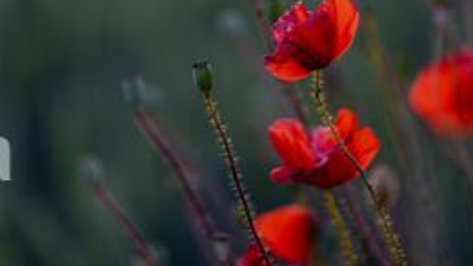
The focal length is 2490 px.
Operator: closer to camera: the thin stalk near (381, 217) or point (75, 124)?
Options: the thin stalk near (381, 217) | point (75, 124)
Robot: the thin stalk near (381, 217)
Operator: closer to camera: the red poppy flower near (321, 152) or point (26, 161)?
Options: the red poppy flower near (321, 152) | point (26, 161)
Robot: the red poppy flower near (321, 152)
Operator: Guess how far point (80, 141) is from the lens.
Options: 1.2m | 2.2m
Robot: 2.2m
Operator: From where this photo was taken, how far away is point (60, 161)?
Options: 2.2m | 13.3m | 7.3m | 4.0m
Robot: 2.2m
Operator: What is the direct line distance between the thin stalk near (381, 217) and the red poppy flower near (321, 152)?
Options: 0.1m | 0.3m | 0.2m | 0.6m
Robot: 0.1m
